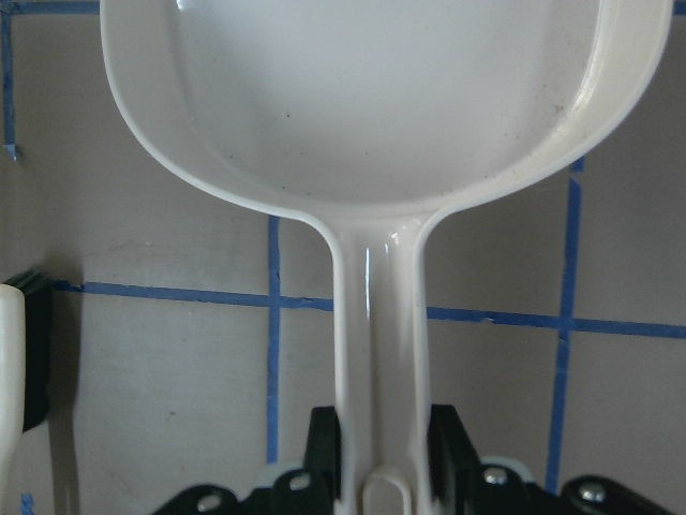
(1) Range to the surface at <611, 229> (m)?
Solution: 0.372 meters
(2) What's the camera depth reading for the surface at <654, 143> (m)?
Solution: 0.361 meters
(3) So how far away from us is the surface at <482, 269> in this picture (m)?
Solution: 0.389 meters
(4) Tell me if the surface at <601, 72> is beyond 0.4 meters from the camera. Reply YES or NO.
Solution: NO
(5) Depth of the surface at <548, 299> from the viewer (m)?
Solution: 0.385 meters
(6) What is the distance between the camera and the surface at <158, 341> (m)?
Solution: 0.433 meters
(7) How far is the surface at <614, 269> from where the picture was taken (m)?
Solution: 0.376 meters
